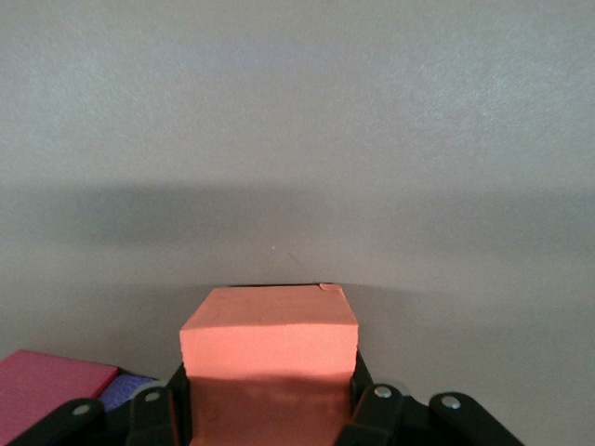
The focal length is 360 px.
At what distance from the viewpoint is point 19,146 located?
17.9 centimetres

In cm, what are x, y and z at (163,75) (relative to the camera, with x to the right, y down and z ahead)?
(-6.5, -7.0, 16.9)

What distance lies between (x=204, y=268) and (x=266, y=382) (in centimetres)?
8.2

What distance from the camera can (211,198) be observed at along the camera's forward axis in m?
0.18

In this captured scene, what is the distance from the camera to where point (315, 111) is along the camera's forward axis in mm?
168

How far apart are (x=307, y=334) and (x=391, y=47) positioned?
13.0 centimetres

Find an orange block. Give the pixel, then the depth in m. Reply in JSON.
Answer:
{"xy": [270, 359], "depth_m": 0.118}

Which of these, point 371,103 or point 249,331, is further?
point 371,103

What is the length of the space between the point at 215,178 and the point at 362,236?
7.7 cm

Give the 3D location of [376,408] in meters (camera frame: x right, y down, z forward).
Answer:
(0.022, 0.054, 0.104)

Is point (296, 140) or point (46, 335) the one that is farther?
point (46, 335)

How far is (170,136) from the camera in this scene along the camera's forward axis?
0.17 meters

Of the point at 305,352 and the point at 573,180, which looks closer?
the point at 305,352

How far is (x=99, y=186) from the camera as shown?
0.18 meters

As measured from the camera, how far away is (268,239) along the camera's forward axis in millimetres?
180

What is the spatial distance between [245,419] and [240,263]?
7.9 cm

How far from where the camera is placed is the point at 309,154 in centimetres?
17.2

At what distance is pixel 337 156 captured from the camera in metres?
0.17
